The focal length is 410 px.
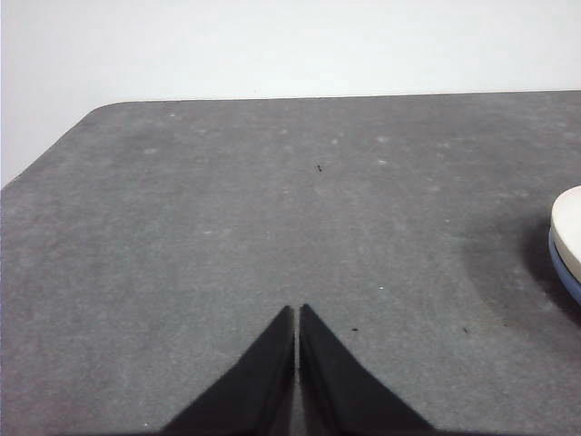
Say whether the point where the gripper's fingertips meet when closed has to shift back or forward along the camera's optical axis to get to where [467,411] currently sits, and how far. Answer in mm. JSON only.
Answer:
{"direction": "forward", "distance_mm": 101}

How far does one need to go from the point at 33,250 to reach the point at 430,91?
0.636m

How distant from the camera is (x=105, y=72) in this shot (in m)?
0.662

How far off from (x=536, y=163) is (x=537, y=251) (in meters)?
0.189

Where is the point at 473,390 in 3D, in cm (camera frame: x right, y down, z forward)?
(10.0, 9.7, 23.5)

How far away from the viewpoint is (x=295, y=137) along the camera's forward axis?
55.7 centimetres

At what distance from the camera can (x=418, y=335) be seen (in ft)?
0.880

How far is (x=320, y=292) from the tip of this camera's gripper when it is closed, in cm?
18.2

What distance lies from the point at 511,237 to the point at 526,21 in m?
0.495

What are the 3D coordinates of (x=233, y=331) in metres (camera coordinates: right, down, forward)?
(-0.042, 0.075, 0.271)

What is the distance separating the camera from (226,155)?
50.9 cm

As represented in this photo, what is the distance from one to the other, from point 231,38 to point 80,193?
1.183 ft

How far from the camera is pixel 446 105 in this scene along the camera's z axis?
66.8 centimetres

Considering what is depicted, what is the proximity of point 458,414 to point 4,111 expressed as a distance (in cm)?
77.8

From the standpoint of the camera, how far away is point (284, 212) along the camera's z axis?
0.398 metres

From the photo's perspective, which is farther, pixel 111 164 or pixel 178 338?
pixel 111 164

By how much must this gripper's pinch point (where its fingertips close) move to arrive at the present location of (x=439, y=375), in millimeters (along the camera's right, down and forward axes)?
(83, 63, 120)

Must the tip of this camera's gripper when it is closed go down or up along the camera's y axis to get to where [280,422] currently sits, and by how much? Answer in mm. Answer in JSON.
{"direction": "down", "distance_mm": 17}

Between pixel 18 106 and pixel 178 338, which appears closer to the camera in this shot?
pixel 178 338

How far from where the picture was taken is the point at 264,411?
76mm

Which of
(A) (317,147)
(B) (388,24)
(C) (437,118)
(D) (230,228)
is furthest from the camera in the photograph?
(B) (388,24)

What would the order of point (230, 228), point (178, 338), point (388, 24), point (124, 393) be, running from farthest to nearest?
point (388, 24)
point (230, 228)
point (178, 338)
point (124, 393)

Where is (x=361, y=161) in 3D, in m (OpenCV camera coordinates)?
(0.077, -0.069, 0.494)

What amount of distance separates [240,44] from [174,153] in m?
0.249

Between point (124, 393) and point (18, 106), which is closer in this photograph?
point (124, 393)

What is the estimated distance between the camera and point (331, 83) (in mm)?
698

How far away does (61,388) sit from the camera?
0.237m
